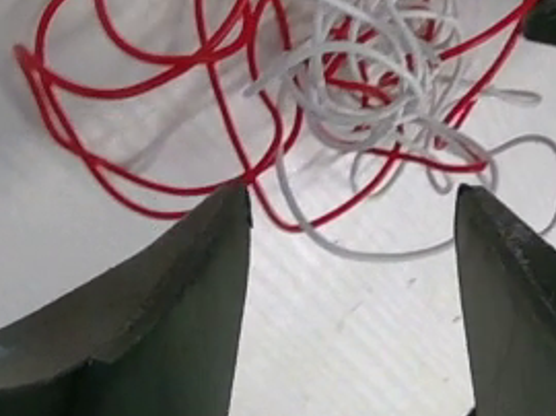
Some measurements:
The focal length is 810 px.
How far away from the viewer does the spot at pixel (116, 13) sit?

It's roughly 170 mm from the lens.

Measured from the camera, is the spot at pixel (427, 188) farther than the spot at pixel (13, 3)?

yes

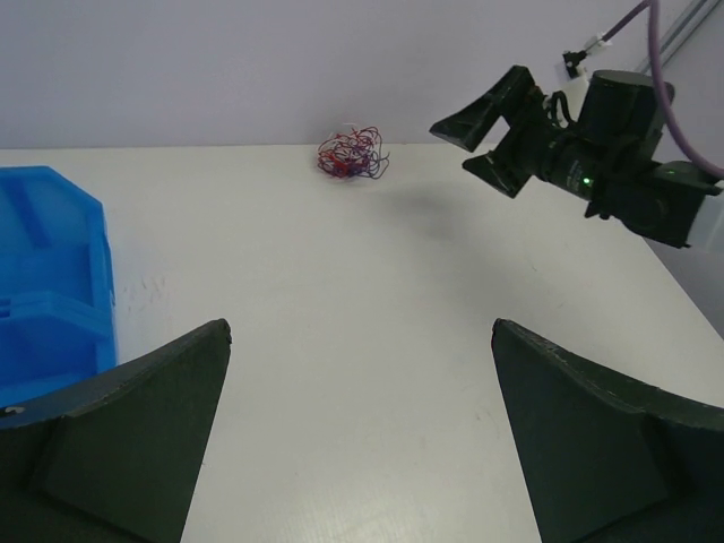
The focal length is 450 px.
How far away from the viewer does the spot at pixel (97, 363) sit?

It's roughly 374 mm from the lens.

Measured from the camera, is the spot at pixel (416, 92) farther than the spot at pixel (235, 201)?

yes

